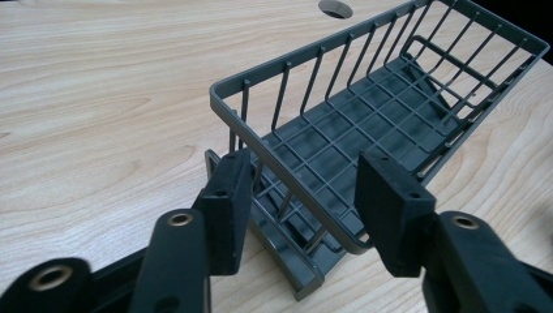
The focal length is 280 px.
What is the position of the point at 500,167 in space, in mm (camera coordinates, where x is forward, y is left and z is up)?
(272, -216, -10)

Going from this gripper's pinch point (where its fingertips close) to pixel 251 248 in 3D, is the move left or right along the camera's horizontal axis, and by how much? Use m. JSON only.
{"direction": "left", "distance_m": 0.027}

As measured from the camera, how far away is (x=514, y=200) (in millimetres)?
251

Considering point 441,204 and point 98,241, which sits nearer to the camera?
point 98,241

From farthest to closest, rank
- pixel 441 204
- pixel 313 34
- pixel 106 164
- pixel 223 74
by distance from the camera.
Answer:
1. pixel 313 34
2. pixel 223 74
3. pixel 441 204
4. pixel 106 164

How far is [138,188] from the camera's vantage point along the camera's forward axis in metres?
0.199

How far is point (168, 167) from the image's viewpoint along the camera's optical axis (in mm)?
212

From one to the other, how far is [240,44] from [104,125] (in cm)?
16.3

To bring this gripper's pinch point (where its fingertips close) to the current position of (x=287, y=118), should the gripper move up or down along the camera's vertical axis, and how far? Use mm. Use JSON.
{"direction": "up", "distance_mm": 43}

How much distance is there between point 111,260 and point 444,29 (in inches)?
19.37

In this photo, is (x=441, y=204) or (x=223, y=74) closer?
(x=441, y=204)

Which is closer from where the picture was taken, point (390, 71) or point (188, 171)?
point (188, 171)

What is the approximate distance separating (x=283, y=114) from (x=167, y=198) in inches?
4.94

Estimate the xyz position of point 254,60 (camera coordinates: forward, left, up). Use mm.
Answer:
(300, 23, 102)

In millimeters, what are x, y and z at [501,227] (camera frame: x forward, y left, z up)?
(232, -186, -59)

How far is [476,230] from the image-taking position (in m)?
0.063

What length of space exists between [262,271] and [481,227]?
14.4cm

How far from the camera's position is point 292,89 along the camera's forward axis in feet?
0.928

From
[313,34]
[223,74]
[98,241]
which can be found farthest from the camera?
[313,34]

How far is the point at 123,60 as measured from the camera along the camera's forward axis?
0.266 metres

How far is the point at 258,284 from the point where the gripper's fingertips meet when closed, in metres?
0.100

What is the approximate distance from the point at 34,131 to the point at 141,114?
0.075 metres

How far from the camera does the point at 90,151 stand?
0.208 meters

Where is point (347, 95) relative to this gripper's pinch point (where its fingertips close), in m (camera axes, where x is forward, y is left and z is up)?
(0.155, -0.058, 0.065)

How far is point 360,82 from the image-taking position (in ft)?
0.915

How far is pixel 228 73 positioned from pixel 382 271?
219 mm

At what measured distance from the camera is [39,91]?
230 millimetres
